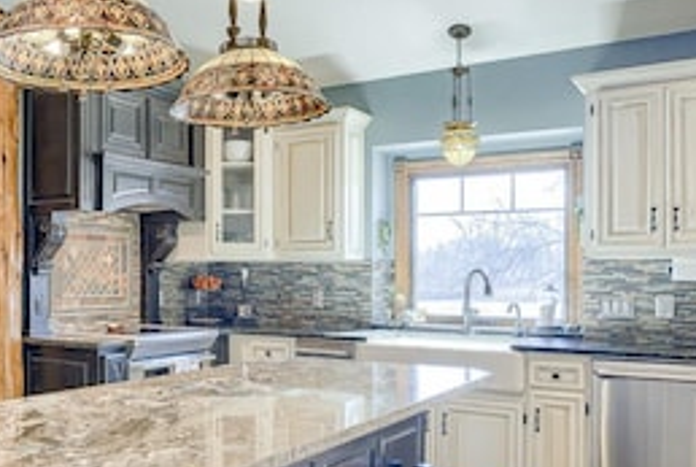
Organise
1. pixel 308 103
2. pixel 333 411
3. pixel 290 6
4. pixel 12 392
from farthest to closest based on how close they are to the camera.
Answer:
pixel 290 6 → pixel 12 392 → pixel 308 103 → pixel 333 411

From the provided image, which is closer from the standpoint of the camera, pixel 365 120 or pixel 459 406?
pixel 459 406

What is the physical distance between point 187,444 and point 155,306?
13.3 ft

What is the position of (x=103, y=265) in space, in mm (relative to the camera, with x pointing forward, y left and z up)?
(5228, 1721, -222)

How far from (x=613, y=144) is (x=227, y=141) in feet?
7.64

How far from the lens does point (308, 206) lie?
5.28 meters

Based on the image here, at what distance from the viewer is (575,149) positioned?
17.3 ft

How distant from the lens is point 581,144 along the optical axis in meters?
5.25

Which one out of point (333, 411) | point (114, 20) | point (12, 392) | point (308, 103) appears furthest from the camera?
point (12, 392)

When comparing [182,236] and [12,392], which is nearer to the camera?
[12,392]

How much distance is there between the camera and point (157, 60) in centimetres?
235

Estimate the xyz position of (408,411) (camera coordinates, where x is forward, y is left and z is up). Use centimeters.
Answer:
(228, -16, -51)

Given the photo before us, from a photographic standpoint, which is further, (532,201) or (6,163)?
(532,201)

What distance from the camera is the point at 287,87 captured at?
8.04ft

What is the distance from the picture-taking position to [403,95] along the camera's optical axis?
5452mm

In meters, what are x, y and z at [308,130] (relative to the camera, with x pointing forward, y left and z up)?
(5.30, 0.29, 0.68)

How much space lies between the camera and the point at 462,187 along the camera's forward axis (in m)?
5.56

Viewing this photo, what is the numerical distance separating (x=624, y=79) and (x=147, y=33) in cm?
334

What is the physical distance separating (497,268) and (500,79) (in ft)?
3.90

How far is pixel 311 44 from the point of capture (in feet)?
17.1

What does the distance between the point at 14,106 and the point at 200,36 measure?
1.49 meters

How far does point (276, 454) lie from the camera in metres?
1.62

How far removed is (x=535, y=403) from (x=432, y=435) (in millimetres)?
594
